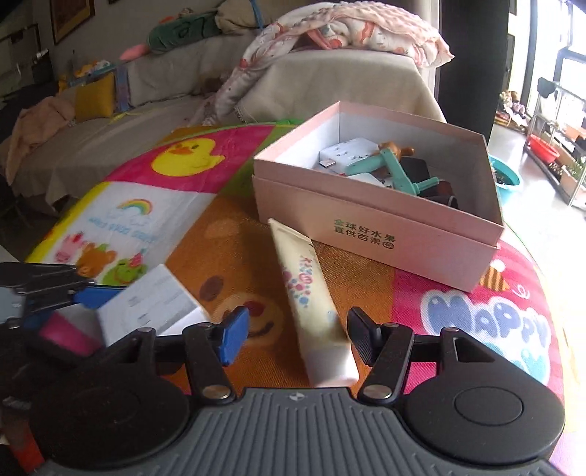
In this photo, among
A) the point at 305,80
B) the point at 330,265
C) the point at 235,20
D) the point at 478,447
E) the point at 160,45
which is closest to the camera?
the point at 478,447

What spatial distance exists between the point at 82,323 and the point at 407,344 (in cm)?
24.8

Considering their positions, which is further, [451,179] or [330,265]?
[451,179]

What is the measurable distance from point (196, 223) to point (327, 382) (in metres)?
0.21

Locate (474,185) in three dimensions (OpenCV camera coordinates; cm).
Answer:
(20.7, -7.3, 26.3)

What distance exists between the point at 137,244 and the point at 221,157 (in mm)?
187

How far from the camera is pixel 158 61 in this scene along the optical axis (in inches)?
38.70

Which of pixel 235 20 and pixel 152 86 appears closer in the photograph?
pixel 235 20

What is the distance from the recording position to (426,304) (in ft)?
0.61

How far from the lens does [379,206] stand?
0.18 meters

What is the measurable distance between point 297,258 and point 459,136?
26.0cm

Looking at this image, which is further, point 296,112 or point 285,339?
point 296,112

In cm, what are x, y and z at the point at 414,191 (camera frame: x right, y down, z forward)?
(11.4, -5.4, 24.3)

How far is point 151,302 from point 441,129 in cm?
35.2

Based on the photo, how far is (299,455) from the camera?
1.51 inches

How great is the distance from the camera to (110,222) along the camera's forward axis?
273 millimetres

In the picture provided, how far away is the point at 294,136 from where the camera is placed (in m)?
0.26

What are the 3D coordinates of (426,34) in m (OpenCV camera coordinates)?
(0.242, -0.399, 0.351)

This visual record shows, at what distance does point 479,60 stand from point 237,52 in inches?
36.63

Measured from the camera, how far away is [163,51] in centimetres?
92.2

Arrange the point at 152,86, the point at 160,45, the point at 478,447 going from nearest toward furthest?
the point at 478,447 < the point at 160,45 < the point at 152,86

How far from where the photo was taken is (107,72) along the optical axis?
1.05 m

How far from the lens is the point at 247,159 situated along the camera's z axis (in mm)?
359
